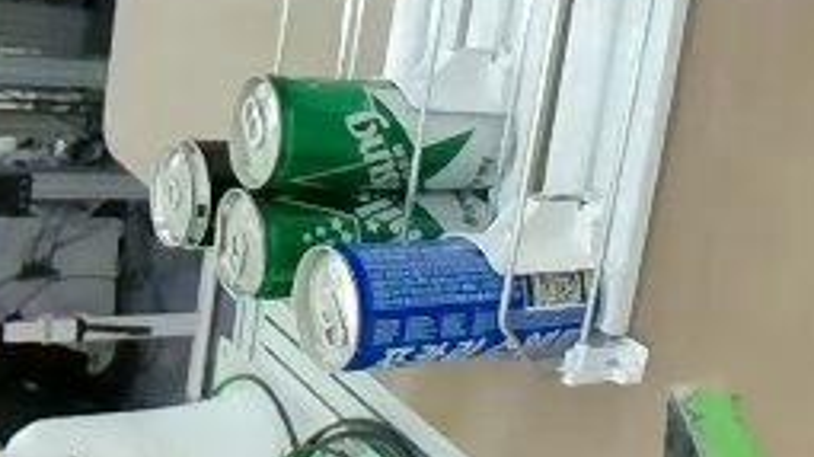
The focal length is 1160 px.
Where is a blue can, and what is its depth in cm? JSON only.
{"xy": [378, 305], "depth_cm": 45.0}
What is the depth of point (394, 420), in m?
0.946
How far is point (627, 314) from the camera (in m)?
0.516
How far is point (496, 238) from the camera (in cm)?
49.9
